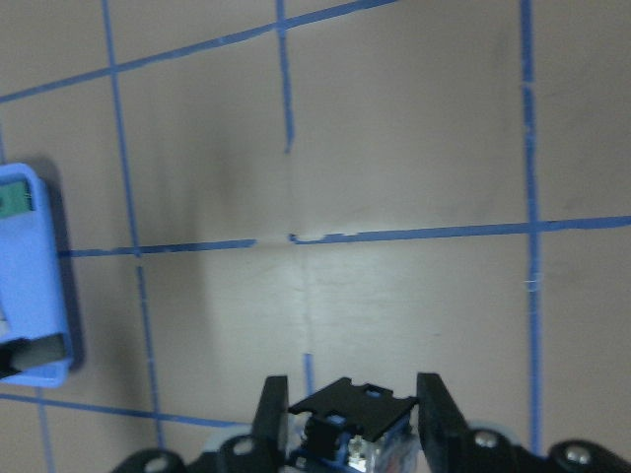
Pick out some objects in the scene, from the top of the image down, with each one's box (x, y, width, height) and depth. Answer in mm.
- green block: [0, 181, 32, 38]; 650 mm
- black plastic part: [289, 377, 128, 65]; 146 mm
- black plastic part: [303, 419, 40, 42]; 138 mm

